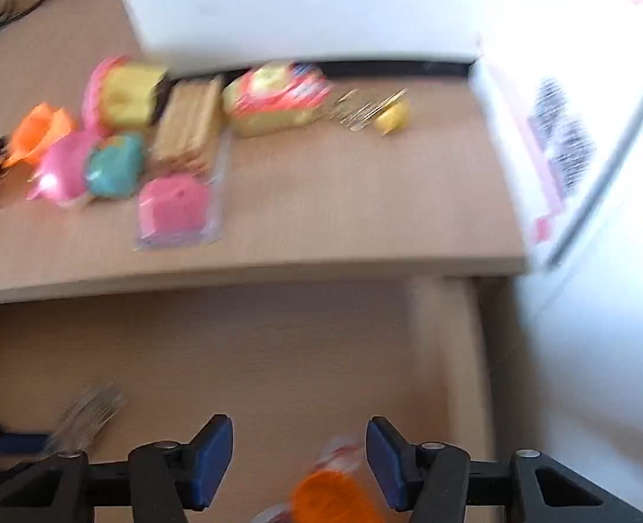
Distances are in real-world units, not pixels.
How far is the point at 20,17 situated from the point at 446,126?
60.3 centimetres

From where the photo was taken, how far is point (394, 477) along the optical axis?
3.73 inches

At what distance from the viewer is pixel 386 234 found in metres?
0.24

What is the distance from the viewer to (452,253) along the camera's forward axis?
0.23 m

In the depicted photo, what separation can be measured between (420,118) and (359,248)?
10.4 centimetres

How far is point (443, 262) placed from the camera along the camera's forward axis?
232 mm

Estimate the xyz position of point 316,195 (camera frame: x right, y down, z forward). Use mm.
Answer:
(-2, -37, 254)

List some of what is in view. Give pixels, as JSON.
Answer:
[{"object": "orange toy", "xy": [334, 509]}, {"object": "blurred sachet", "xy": [89, 410]}, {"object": "drawer", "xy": [235, 349]}, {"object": "wrapped sweet", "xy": [340, 451]}]

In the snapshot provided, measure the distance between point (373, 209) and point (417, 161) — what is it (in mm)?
43

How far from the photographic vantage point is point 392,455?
10.1cm

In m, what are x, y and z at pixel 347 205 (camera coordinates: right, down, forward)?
(0.014, -0.031, 0.249)

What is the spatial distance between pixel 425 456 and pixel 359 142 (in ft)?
0.69

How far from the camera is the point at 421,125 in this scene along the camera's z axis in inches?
10.77

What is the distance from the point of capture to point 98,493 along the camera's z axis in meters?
0.08

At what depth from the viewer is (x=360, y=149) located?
0.27m
